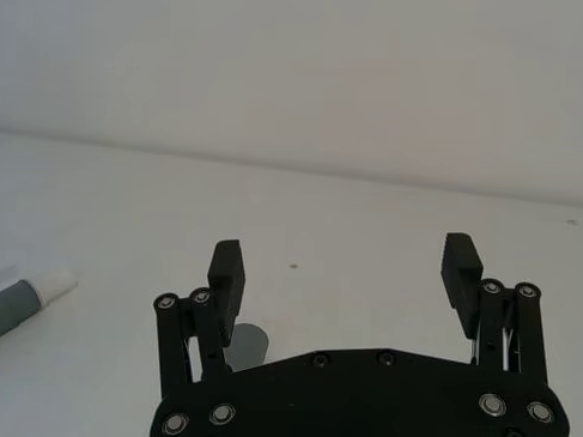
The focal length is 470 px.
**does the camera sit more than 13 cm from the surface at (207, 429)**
No.

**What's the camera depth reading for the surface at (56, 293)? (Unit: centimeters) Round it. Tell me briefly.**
38 cm or so.

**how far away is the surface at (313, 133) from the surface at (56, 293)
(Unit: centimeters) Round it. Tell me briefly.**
29 cm or so.

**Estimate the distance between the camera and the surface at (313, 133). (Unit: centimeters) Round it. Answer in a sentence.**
The surface at (313, 133) sits about 51 cm away.

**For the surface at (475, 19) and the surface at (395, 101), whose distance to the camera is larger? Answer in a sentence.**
The surface at (395, 101) lies farther out.

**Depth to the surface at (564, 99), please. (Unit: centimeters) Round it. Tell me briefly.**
Depth: 41 cm.

